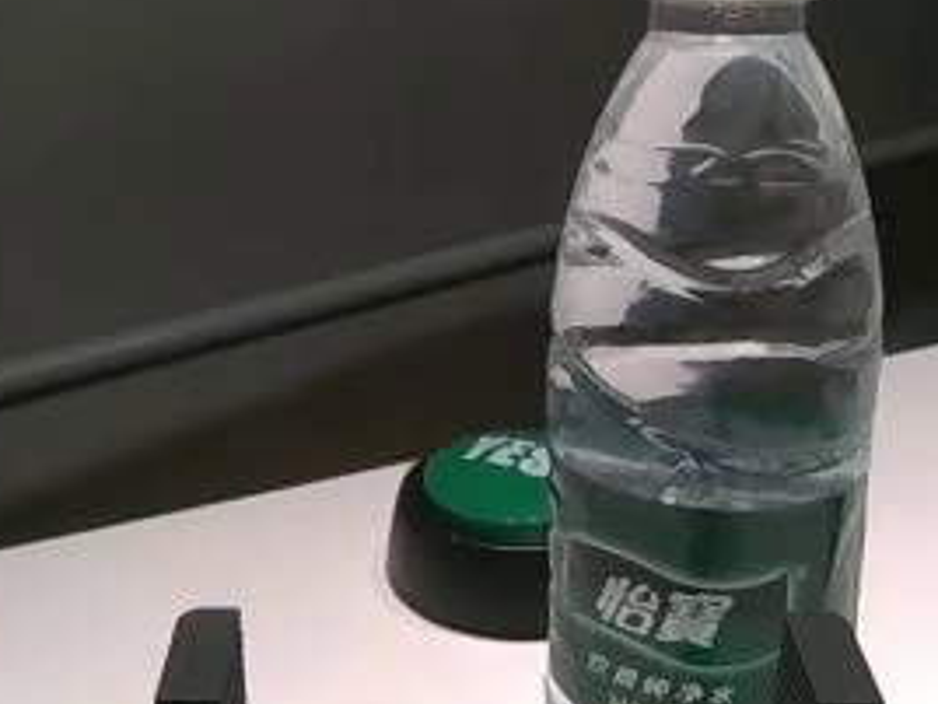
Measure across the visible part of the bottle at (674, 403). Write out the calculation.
True size ≈ 6.1 cm
Endpoints: (547, 396), (868, 416)
Apparent size = √((868 - 547)² + (416 - 396)²) = 322 px
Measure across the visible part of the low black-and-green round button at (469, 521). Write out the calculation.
True size ≈ 6.5 cm
Endpoints: (469, 439), (469, 632)
Apparent size = 632 - 439 = 193 px
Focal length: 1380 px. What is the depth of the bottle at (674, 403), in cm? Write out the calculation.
Distance = focal length · true size / apparent size = 1380 · 6.1 / 322 = 26.1 cm
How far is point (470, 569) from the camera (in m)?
0.416
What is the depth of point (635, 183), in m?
0.248
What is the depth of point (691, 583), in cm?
25.8
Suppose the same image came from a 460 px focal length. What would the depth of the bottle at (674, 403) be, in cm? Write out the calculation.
Distance = focal length · true size / apparent size = 460 · 6.1 / 322 = 8.7 cm
